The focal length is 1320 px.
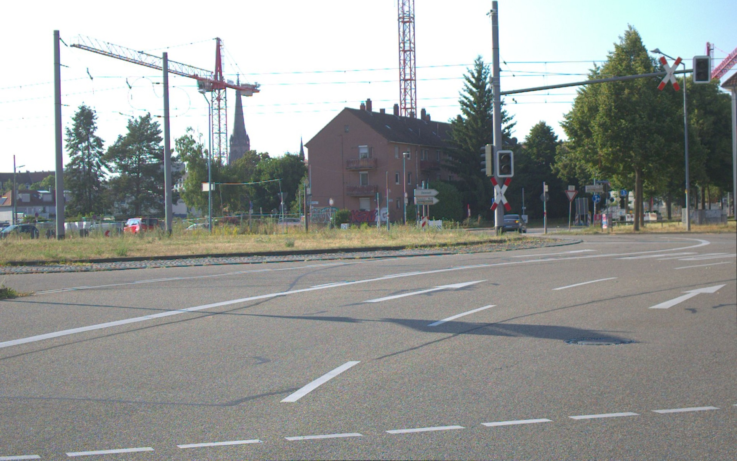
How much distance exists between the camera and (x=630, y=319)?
55.8ft

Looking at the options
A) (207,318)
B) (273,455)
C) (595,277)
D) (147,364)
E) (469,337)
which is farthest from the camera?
(595,277)

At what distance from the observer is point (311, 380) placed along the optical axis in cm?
1148

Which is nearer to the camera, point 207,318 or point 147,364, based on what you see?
point 147,364

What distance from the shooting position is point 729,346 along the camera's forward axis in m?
14.0

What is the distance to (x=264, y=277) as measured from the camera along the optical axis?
25.8m

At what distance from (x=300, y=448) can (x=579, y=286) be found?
49.0 ft

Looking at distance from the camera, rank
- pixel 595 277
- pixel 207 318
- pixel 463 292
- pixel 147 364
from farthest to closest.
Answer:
pixel 595 277 → pixel 463 292 → pixel 207 318 → pixel 147 364

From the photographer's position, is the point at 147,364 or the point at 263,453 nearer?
the point at 263,453

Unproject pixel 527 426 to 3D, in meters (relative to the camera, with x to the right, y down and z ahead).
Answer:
(1.11, 1.37, 9.07)

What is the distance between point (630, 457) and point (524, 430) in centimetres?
105

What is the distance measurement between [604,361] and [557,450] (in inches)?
185

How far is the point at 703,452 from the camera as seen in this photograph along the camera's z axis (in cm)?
820

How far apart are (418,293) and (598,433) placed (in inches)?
499

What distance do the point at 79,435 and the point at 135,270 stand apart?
19.9m

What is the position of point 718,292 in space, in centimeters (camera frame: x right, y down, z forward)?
(563, 106, 2100)

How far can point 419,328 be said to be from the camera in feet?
53.2

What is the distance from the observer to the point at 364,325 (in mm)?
16613

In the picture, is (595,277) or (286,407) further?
(595,277)

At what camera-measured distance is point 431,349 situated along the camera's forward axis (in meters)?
13.9

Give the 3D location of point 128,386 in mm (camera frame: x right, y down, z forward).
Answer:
(-2022, 1356, 11194)

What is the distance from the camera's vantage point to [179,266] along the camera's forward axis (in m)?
30.0

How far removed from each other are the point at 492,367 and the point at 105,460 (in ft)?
17.2
